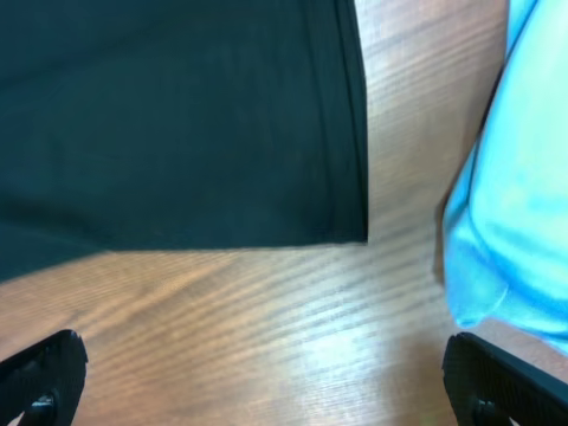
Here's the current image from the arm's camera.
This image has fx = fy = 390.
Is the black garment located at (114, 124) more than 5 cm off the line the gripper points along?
Yes
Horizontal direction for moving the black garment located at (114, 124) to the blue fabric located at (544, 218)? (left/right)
Right
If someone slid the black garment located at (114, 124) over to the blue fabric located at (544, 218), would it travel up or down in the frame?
Down
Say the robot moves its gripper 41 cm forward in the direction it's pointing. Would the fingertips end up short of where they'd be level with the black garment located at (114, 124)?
No
